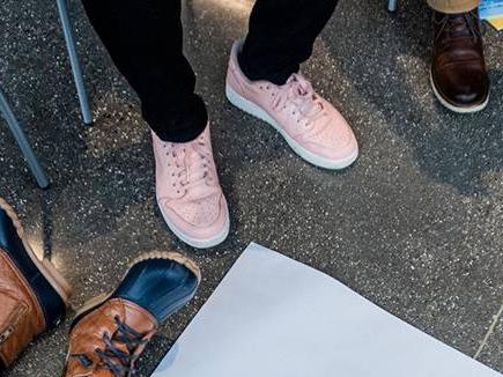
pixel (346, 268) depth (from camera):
193.7 cm
